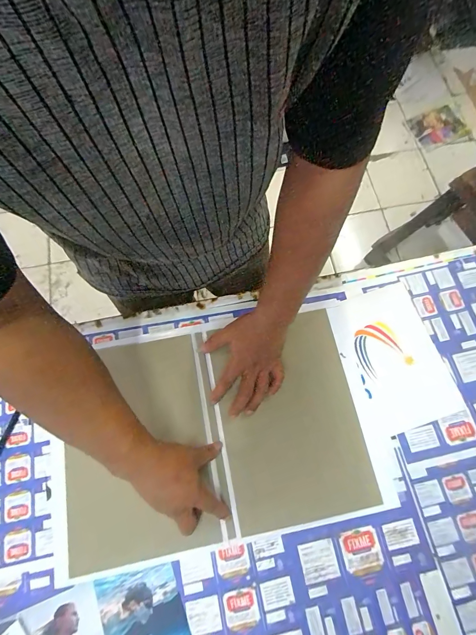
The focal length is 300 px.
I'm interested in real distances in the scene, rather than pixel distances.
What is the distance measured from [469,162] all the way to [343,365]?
5.103 feet

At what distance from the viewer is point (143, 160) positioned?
9.33 inches

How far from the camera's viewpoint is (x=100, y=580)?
0.41m

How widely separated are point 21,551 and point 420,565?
54.6 centimetres

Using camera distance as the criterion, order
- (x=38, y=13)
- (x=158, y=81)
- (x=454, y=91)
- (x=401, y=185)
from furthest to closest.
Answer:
(x=454, y=91), (x=401, y=185), (x=158, y=81), (x=38, y=13)

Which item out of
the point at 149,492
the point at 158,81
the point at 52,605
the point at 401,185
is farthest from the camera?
the point at 401,185

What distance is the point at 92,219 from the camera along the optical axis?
9.95 inches

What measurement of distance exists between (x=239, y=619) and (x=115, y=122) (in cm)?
56.7

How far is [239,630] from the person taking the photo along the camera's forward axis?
39.7 cm

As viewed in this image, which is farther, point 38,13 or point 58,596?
point 58,596

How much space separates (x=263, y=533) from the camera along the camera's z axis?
0.43 m

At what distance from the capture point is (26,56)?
148 millimetres

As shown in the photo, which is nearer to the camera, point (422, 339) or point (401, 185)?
point (422, 339)

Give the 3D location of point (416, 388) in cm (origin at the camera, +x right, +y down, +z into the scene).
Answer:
(28.3, 11.1, 48.1)

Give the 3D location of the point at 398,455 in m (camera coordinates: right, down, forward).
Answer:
(0.240, 0.207, 0.456)

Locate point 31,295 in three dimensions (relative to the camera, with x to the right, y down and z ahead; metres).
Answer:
(-0.200, -0.022, 0.295)

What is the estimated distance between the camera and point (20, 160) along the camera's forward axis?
185mm

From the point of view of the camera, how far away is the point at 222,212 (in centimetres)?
32.1

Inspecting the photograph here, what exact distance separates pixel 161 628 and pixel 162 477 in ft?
0.73

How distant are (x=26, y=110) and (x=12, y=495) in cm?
50.3

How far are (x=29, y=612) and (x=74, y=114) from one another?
1.894ft

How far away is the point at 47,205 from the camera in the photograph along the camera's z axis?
0.22 m

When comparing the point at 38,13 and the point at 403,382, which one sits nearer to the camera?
the point at 38,13
